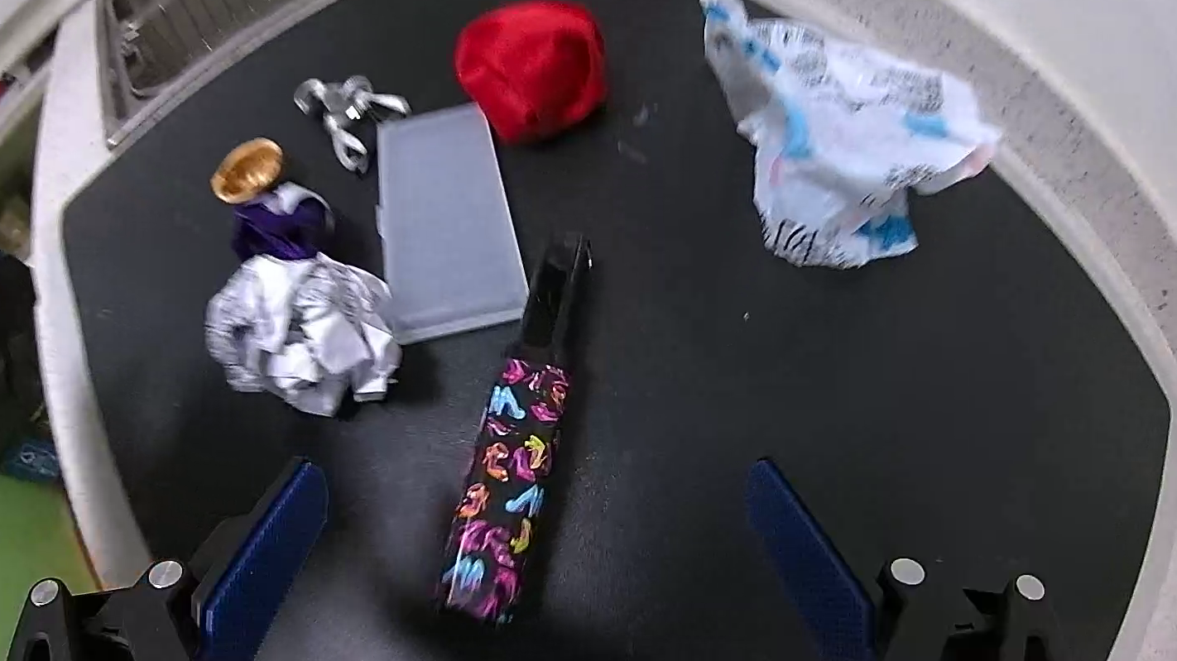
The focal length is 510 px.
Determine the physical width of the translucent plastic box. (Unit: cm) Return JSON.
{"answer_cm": 5.1}
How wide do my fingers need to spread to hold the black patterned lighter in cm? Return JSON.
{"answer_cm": 2.2}
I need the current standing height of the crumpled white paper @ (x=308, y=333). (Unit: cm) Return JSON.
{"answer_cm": 4.5}
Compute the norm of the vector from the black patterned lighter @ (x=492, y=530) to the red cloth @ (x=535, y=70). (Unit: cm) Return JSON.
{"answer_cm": 16.6}
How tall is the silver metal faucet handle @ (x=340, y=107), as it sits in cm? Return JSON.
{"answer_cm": 1.6}
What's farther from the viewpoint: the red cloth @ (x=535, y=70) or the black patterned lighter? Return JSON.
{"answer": "red cloth"}
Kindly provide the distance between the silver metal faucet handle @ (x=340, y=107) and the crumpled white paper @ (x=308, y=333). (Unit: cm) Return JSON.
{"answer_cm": 14.7}
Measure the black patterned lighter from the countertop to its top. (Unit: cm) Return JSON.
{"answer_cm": 2.4}
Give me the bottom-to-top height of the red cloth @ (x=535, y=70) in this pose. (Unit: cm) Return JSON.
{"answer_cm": 4.8}
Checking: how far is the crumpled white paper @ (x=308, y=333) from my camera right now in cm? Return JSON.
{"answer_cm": 14.1}
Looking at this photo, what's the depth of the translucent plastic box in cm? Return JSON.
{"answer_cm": 18.3}
